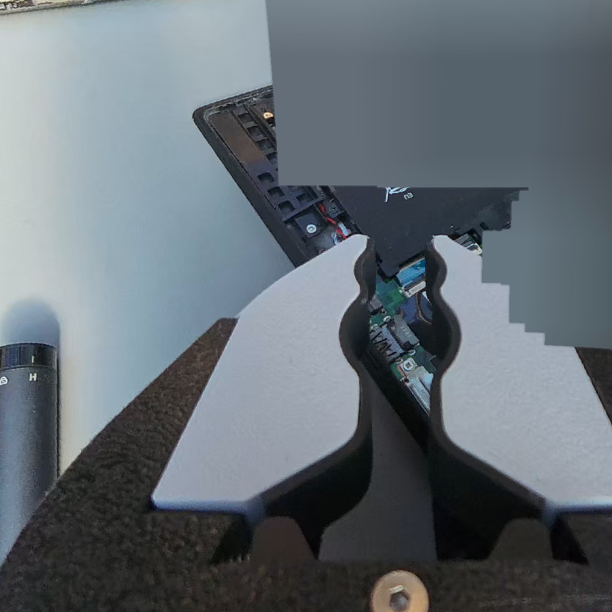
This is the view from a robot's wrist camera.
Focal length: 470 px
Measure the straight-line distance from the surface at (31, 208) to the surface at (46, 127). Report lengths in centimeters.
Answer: 3.9 cm
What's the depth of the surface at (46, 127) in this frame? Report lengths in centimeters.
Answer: 21.3 cm
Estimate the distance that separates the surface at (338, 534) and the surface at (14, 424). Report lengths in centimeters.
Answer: 10.0 cm
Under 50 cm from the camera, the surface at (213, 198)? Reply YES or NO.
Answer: YES
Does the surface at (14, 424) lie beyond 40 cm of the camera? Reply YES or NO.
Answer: NO
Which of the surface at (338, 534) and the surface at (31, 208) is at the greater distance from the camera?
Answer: The surface at (31, 208)
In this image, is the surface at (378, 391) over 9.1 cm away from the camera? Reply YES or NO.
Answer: YES
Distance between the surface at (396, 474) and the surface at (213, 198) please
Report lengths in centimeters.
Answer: 13.1 cm
